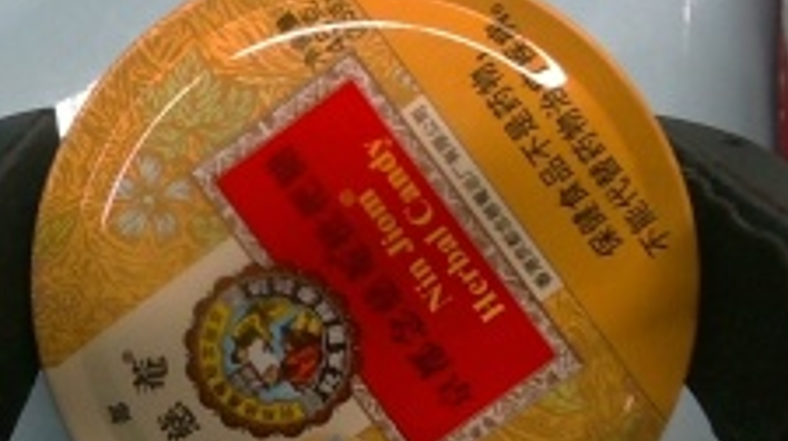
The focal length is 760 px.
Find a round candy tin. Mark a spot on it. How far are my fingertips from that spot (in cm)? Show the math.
Where the fingertips would meet: at (327, 198), depth ≈ 10.8 cm
Round candy tin: at (362, 274), depth ≈ 7.4 cm
Forward = object depth − fingertip depth = 7.4 − 10.8 = -3.4 cm
Right of the fingertips ≈ 0.2 cm
Down from the fingertips ≈ 0.9 cm
Straight-line distance = √(forward² + right² + down²) = √((-3.4)² + 0.2² + 0.9²) = 3.5 cm
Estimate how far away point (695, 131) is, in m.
0.085
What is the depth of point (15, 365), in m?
0.080
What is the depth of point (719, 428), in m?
0.077
